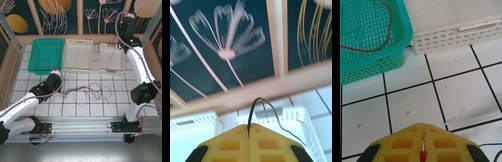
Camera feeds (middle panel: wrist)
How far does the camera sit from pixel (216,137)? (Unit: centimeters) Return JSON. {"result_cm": 7.1}
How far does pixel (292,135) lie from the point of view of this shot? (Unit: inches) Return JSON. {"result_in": 16.1}
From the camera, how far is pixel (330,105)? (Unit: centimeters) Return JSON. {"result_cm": 44.8}
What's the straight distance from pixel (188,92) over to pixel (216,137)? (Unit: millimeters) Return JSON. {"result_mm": 373}
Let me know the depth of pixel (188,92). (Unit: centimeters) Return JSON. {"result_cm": 40.1}
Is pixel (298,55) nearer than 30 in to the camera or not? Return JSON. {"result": true}
